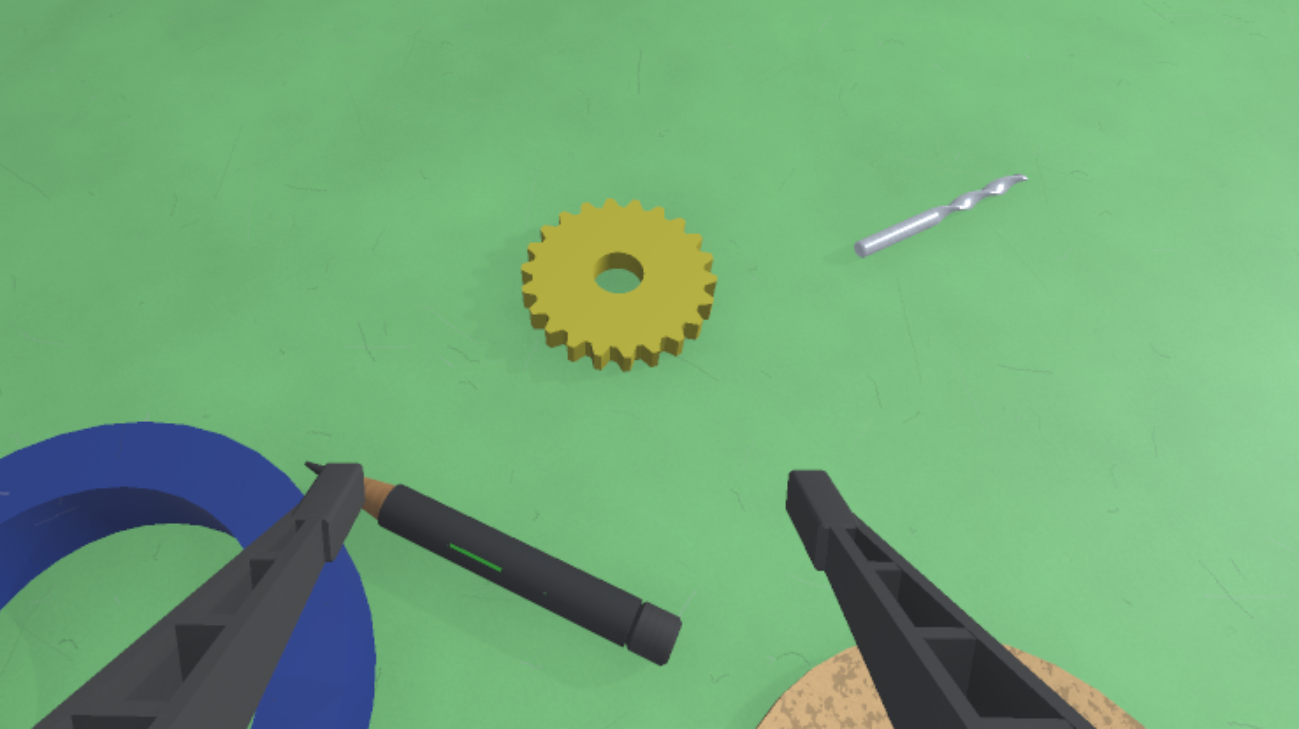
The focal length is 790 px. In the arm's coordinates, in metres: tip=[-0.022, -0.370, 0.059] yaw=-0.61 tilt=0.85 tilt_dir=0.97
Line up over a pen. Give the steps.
Pen: pixel (522, 570)
Spot straight below the gripper: (578, 577)
Offset right in the image ≈ -0.012 m
Offset up in the image ≈ 0.001 m
Image right, in the arm's axes = (cos(yaw), sin(yaw)) = (cos(-0.61), sin(-0.61)) = (0.820, -0.573)
Image up, in the arm's axes = (-sin(yaw), cos(yaw)) = (0.573, 0.820)
Move = offset right × image right + offset up × image up = -0.012 × (0.820, -0.573) + 0.001 × (0.573, 0.820) = (-0.009, 0.008) m
Goal = tip + move = (-0.022, -0.370) + (-0.009, 0.008) = (-0.031, -0.362) m
Length of the move = √((-0.009)² + 0.008²) = 0.012 m
Lined up already (within 0.02 m)? 0.012 < 0.02, so yes
